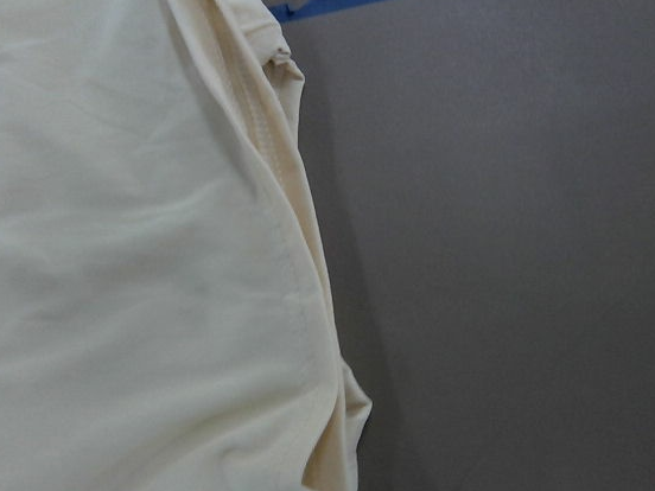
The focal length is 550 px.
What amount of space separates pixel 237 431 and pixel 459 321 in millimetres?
104

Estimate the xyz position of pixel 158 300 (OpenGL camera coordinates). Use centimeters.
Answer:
(-7.5, -2.5, -24.8)

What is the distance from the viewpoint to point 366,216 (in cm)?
24.2

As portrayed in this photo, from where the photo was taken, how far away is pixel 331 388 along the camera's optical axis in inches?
9.00

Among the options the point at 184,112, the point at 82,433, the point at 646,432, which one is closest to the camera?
the point at 646,432

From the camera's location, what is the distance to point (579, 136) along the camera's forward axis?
0.759 ft

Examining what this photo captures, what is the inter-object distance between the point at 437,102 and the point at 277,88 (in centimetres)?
7.5

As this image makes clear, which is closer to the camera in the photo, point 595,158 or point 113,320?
point 595,158

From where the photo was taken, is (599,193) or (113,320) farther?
(113,320)

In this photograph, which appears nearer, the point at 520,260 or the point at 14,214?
the point at 520,260

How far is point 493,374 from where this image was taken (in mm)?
223

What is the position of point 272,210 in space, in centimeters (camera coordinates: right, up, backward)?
(-2.5, 1.6, -24.8)

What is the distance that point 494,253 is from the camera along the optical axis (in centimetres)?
23.0

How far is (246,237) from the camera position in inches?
9.75

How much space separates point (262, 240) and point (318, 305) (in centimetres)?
3.9

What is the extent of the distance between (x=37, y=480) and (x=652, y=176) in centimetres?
29.1

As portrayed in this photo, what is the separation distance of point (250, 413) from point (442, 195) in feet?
0.41

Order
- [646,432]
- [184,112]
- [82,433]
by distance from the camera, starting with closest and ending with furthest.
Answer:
1. [646,432]
2. [82,433]
3. [184,112]

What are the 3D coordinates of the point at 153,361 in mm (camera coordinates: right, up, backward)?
(-76, -50, -243)

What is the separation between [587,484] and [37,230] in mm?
262

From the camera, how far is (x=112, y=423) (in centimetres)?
24.0

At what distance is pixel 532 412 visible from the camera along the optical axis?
0.717ft

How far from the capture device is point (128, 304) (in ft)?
0.82
